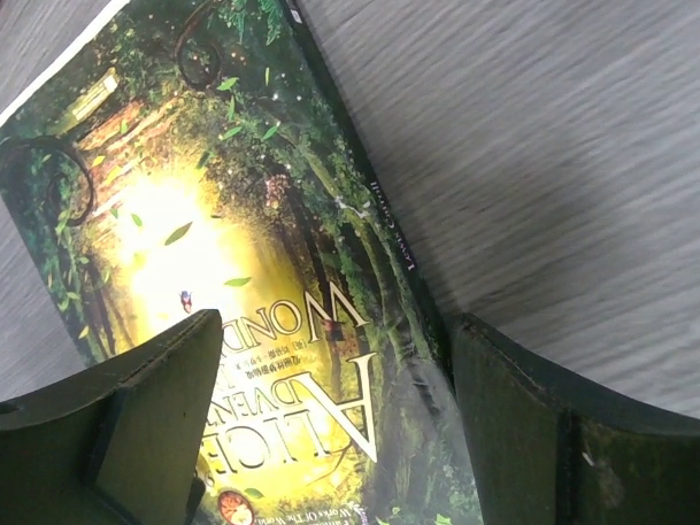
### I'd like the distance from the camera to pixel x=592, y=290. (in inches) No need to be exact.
5 in

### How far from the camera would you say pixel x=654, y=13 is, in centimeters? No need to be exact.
11 cm

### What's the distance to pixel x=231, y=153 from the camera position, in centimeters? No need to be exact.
15 cm

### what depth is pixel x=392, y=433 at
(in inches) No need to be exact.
6 in

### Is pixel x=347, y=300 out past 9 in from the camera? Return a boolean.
false

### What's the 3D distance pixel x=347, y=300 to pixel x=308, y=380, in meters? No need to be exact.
0.03 m

